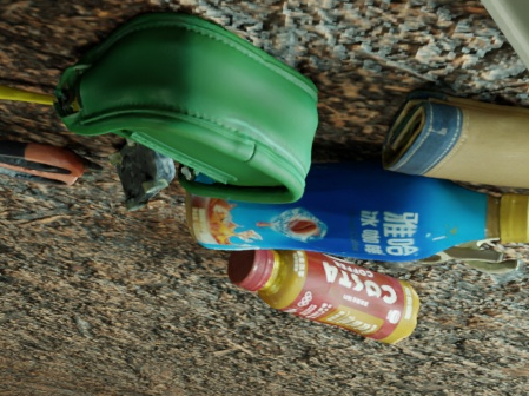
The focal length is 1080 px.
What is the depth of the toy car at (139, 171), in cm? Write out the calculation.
Opposite edges: (124, 203), (174, 161)
True span ≈ 4.5 cm
Apparent span = √((174 − 124)² + (203 − 161)²) = 65 px
Depth = focal length × true span / apparent span = 1080 × 4.5 / 65 = 74.8 cm
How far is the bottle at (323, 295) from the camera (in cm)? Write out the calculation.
Opposite edges: (229, 258), (416, 320)
True span ≈ 16.7 cm
Apparent span = √((416 − 229)² + (320 − 258)²) = 197 px
Depth = focal length × true span / apparent span = 1080 × 16.7 / 197 = 91.6 cm
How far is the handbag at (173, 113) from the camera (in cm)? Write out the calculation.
Opposite edges: (64, 70), (303, 193)
True span ≈ 15.2 cm
Apparent span = √((303 − 64)² + (193 − 70)²) = 269 px
Depth = focal length × true span / apparent span = 1080 × 15.2 / 269 = 61.0 cm
